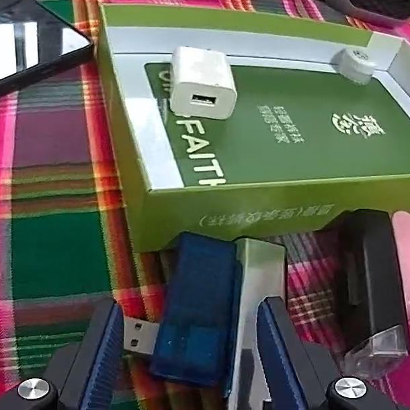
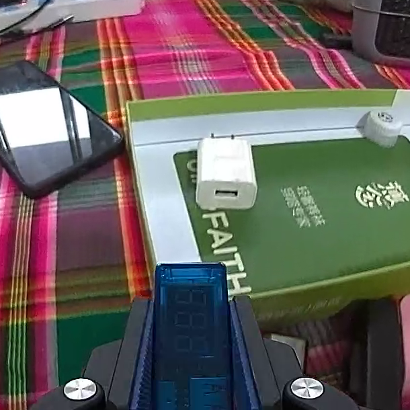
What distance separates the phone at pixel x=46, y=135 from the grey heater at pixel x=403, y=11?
345 millimetres
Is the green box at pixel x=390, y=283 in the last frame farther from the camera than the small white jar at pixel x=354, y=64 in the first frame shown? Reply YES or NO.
NO
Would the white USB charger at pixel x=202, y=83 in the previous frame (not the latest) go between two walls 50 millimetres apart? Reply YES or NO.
YES
